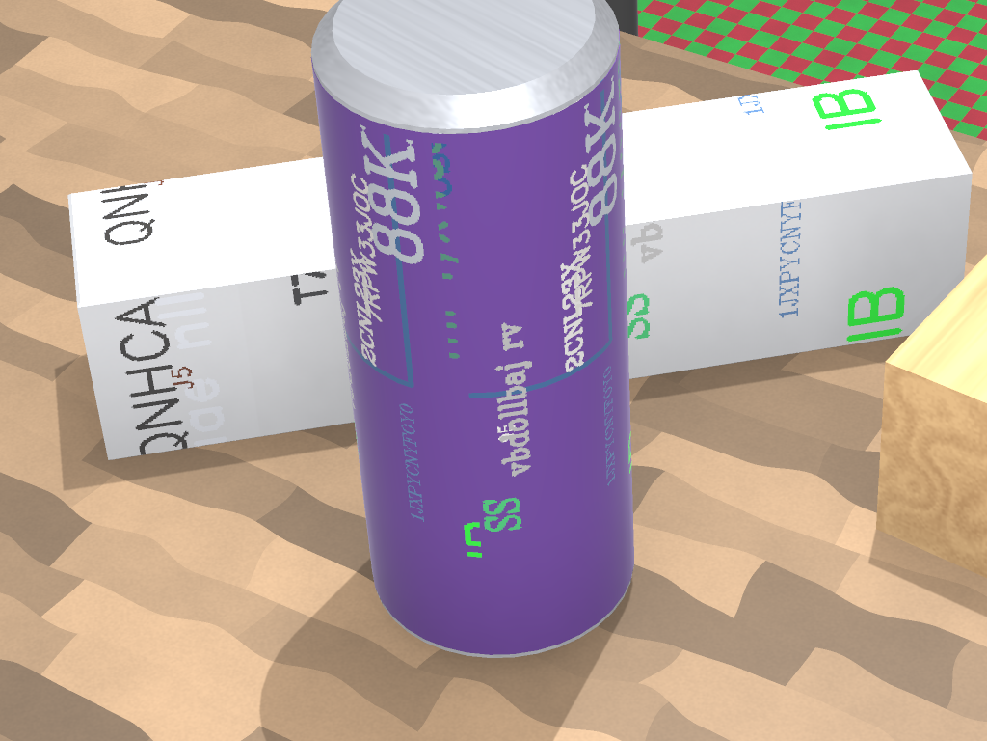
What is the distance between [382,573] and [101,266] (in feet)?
0.300

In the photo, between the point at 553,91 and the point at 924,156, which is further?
the point at 924,156

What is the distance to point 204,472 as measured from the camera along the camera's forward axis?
1.853 ft

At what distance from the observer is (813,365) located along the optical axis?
58.1 centimetres

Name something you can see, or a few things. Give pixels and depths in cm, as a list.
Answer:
- can (484, 310): 45.6 cm

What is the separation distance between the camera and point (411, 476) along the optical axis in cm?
48.8

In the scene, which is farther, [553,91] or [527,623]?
[527,623]

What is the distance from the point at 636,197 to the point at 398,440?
10.1 cm

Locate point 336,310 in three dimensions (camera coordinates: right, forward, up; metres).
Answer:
(-0.033, 0.553, 0.013)

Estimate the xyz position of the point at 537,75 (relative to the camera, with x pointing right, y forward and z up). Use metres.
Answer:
(0.007, 0.435, 0.049)

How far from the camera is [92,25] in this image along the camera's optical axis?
2.301ft

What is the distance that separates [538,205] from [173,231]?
135 mm

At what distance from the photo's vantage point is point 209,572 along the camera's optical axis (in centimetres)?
54.2

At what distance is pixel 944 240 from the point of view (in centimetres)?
56.9

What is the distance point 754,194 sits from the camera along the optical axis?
0.556 m

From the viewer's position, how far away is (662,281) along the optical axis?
56.3 centimetres

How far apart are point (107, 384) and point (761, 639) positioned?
0.485 ft

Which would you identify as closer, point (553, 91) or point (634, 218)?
point (553, 91)
